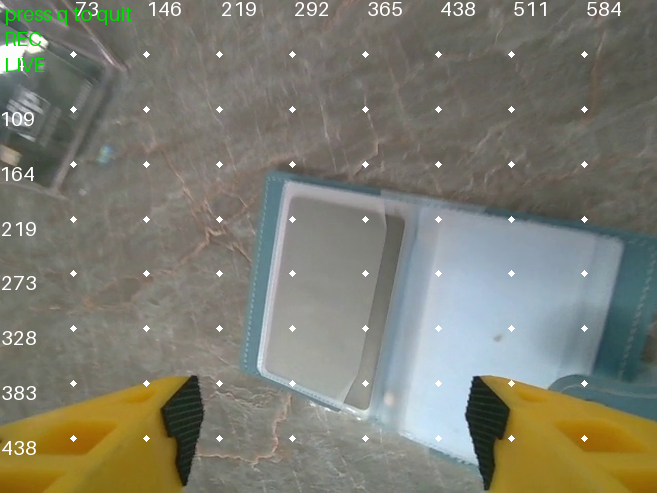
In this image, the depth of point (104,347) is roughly 27.1 cm.
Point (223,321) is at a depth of 22.0 cm.
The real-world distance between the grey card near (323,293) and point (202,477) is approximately 14.9 cm.
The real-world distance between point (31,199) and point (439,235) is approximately 30.6 cm.
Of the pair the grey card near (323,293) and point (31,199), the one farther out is point (31,199).
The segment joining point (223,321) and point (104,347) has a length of 11.2 cm.
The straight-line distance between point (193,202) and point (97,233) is 9.1 cm.
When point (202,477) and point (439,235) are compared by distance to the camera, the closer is point (439,235).
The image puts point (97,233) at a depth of 26.6 cm.
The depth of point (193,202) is 22.4 cm.
